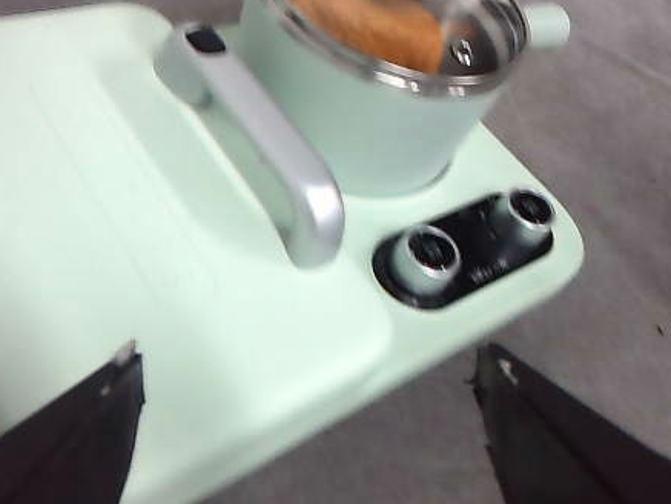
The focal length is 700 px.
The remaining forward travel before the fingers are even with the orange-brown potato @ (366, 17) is 0.28 metres.
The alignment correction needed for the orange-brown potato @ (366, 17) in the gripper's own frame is 0.03 metres right and 0.03 metres up.
